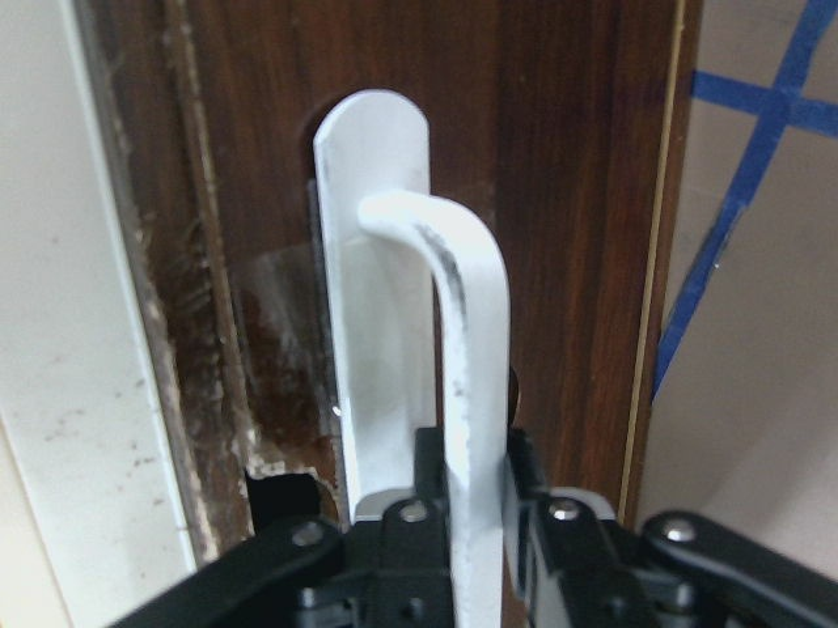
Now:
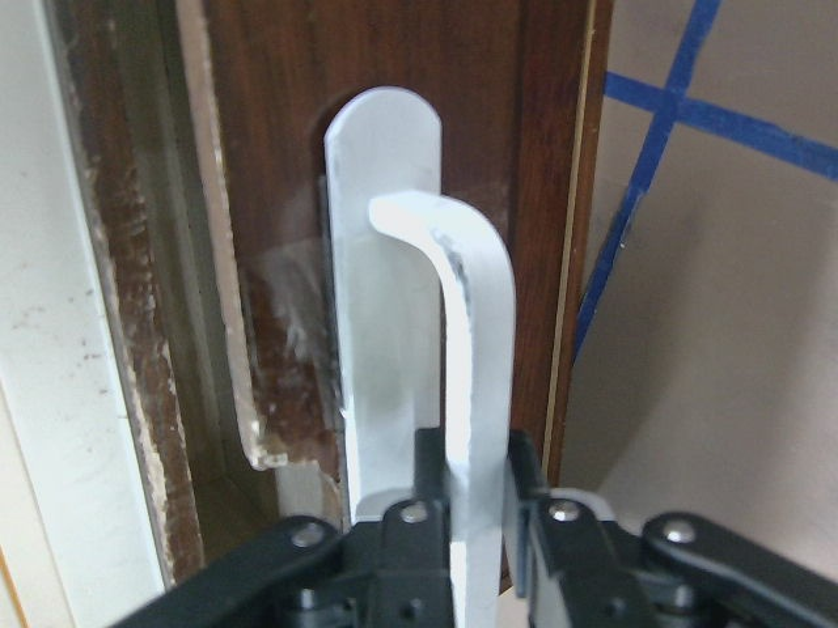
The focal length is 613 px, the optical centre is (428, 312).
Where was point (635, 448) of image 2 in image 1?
[731, 489]
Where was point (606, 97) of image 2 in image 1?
[696, 100]
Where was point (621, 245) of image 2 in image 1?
[715, 265]
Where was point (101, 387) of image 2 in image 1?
[156, 497]
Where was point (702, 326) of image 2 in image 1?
[819, 356]
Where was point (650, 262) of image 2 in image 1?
[751, 285]
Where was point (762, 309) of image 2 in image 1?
out of view
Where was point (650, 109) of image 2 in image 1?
[753, 112]
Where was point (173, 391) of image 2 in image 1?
[245, 494]
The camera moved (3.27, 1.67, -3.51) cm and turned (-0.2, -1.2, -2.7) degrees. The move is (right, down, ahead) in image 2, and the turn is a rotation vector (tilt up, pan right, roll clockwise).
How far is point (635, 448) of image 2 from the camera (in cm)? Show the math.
Same point in image 1: (731, 489)
Lens distortion: small
With the camera's turn undone = (731, 489) rotated by (0.2, 1.2, 2.7) degrees = (738, 503)
Shift in x = 738 - 635 = 103 px
Pixels from centre = 738 - 428 = 310 px
Depth = (focal length · move right - pixels from centre · move ahead) / shift = (613 · 3.27 - 310 · (-3.51)) / 103 = (2004.51 - (-1088.1)) / 103 = 3092.61 / 103 = 30.0 cm
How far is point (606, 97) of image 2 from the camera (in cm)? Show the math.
Same point in image 1: (696, 100)
Lens distortion: small
With the camera's turn undone = (696, 100) rotated by (0.2, 1.2, 2.7) degrees = (722, 109)
Shift in x = 722 - 606 = 116 px
Pixels from centre = 722 - 428 = 294 px
Depth = (focal length · move right - pixels from centre · move ahead) / shift = (613 · 3.27 - 294 · (-3.51)) / 116 = (2004.51 - (-1031.94)) / 116 = 3036.45 / 116 = 26.2 cm
